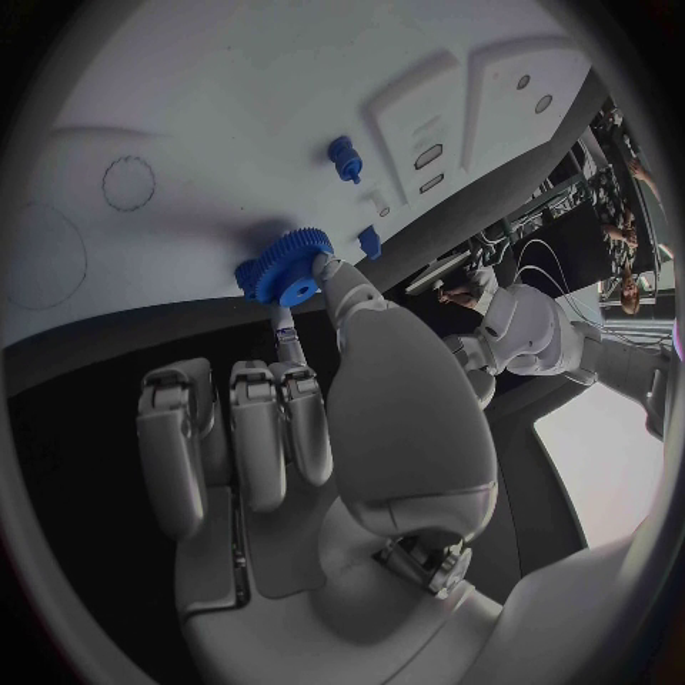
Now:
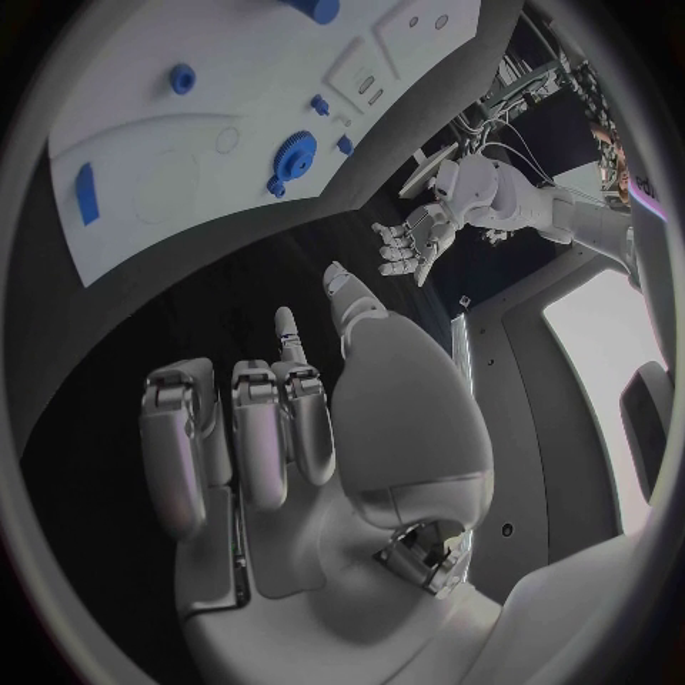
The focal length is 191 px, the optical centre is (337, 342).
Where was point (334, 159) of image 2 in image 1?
[350, 254]
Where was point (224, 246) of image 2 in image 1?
[174, 333]
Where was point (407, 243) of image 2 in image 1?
hidden
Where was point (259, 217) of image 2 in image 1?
[229, 307]
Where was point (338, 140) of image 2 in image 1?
[362, 231]
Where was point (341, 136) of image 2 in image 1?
[367, 226]
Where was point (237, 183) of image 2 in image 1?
[175, 265]
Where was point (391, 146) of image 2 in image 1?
[419, 249]
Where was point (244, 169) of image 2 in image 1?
[185, 244]
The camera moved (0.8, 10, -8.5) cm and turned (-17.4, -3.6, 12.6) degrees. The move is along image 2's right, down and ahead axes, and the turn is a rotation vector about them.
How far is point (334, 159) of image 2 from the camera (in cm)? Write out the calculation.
Match in image 1: (350, 254)
Lens distortion: too large to triangulate
Depth by eye ≈ 27.2 cm
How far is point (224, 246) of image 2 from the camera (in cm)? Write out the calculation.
Match in image 1: (174, 333)
Lens distortion: too large to triangulate
Depth by eye ≈ 25.4 cm
